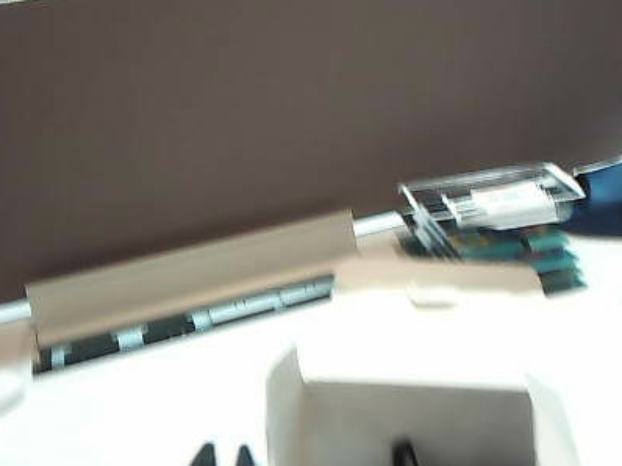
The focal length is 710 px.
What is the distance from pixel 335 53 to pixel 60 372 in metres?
0.437

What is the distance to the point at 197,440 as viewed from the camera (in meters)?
0.579

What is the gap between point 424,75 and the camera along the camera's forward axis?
0.820m

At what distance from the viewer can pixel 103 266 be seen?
2.594 feet

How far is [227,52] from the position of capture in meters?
0.741

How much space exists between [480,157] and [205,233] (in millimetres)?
354

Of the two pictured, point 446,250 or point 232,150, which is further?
point 232,150

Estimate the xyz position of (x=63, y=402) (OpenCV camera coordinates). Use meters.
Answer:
(-0.223, 0.152, 0.646)

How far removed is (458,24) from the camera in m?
0.808

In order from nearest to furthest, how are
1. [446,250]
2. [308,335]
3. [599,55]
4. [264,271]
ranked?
1. [308,335]
2. [446,250]
3. [264,271]
4. [599,55]

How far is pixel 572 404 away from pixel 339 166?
37.9 cm

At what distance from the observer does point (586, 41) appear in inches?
34.18

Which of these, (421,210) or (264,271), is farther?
(264,271)

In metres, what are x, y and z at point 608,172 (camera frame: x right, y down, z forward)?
(0.343, -0.070, 0.826)

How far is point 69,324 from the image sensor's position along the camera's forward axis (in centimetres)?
76.3

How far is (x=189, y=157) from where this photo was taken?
0.773 metres

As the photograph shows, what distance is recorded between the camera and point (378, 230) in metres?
0.889

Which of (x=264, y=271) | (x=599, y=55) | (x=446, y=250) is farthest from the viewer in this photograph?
(x=599, y=55)

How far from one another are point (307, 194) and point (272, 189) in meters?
0.043

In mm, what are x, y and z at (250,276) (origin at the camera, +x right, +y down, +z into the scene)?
(-69, 49, 810)

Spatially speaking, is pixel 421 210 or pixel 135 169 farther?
pixel 135 169

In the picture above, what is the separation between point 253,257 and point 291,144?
13.5 cm

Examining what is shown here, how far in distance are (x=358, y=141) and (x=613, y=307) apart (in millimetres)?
323
